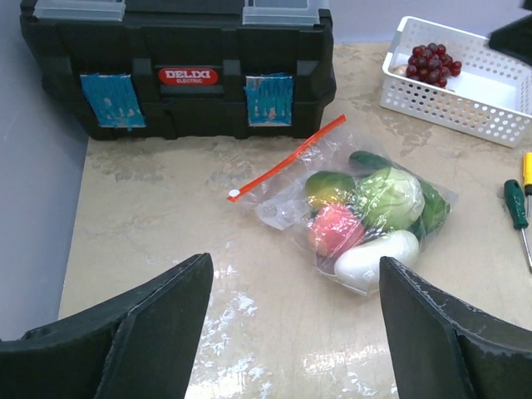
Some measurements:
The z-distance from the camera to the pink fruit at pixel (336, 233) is 469 millimeters.
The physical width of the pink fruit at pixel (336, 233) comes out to 67 millimeters.
